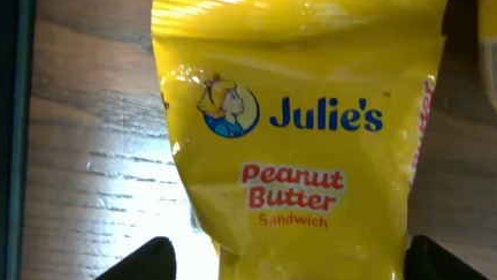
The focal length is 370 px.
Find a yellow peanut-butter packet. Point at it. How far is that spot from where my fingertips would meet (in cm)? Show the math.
Where the fingertips would meet: pixel (284, 266), depth ≈ 9.5 cm
Yellow peanut-butter packet: pixel (297, 70), depth ≈ 7.8 cm
Forward = object depth − fingertip depth = 7.8 − 9.5 = -1.7 cm
Right of the fingertips ≈ 0.3 cm
Down from the fingertips ≈ -4.7 cm
Straight-line distance = √(forward² + right² + down²) = √((-1.7)² + 0.3² + (-4.7)²) = 5.0 cm
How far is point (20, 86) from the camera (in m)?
0.098
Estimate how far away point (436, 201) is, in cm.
10.2
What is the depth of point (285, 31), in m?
0.080
